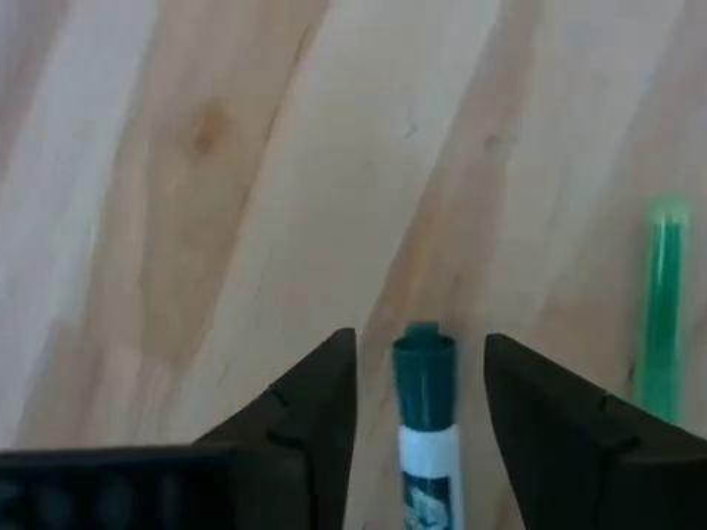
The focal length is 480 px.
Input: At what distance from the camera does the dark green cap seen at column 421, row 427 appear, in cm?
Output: 12.2 cm.
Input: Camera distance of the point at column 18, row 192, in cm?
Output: 13.4 cm.
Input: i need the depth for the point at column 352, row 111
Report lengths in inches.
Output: 5.0 in.
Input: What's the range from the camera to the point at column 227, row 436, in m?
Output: 0.062 m.
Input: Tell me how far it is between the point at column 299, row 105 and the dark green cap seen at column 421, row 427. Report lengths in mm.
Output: 90 mm.
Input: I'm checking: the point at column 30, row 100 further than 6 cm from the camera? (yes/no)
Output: Yes.
